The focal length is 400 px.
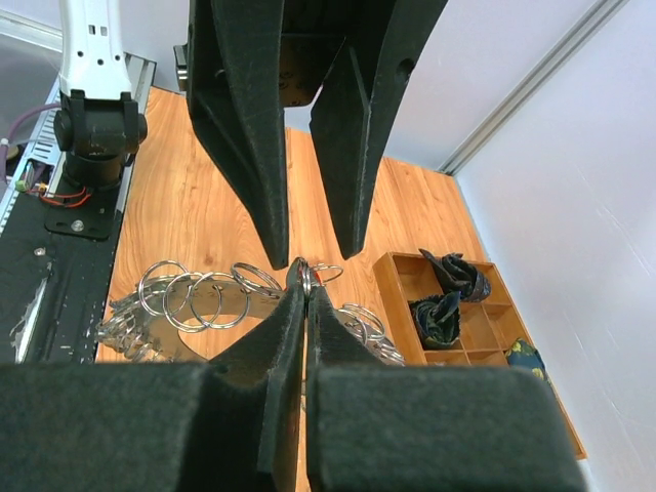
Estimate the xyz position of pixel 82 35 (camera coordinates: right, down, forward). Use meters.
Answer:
(-0.241, -0.207, 0.392)

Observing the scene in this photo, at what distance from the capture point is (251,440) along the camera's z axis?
5.3 centimetres

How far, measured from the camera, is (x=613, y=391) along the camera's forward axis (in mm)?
629

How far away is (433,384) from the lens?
0.107 feet

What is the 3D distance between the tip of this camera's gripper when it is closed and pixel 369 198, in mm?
49

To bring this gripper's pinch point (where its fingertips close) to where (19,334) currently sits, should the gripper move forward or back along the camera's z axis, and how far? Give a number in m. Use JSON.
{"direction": "forward", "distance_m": 0.252}

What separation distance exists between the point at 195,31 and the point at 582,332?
0.773m

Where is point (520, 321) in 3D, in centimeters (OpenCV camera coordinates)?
(35.2, 14.0, 71.4)

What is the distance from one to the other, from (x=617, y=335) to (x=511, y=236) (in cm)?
27.6

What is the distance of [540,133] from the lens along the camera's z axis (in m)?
0.824

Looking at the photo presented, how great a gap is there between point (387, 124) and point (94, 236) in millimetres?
459

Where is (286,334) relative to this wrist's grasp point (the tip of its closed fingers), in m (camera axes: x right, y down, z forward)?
(-0.003, 0.002, -0.053)

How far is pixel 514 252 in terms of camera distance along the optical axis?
0.835m

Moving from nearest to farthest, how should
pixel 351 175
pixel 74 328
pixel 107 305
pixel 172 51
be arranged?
pixel 351 175 → pixel 74 328 → pixel 107 305 → pixel 172 51

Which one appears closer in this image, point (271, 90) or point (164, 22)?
point (271, 90)

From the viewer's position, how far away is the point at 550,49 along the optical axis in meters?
0.803

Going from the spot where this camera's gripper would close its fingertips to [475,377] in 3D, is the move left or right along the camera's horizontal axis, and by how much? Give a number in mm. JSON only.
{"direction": "right", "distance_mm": 19}

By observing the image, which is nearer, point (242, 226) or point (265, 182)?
point (265, 182)

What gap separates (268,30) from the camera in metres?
0.116

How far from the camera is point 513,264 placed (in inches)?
32.76

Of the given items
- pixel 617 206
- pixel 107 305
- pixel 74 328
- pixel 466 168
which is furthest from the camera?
pixel 466 168

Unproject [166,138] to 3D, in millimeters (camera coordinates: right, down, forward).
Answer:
(-257, -170, 644)

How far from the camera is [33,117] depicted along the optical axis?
55.5 centimetres

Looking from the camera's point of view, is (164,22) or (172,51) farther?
(172,51)

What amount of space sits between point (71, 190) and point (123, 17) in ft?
1.145

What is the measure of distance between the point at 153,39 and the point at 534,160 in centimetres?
77.6

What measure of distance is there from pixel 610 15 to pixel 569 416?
2.393ft
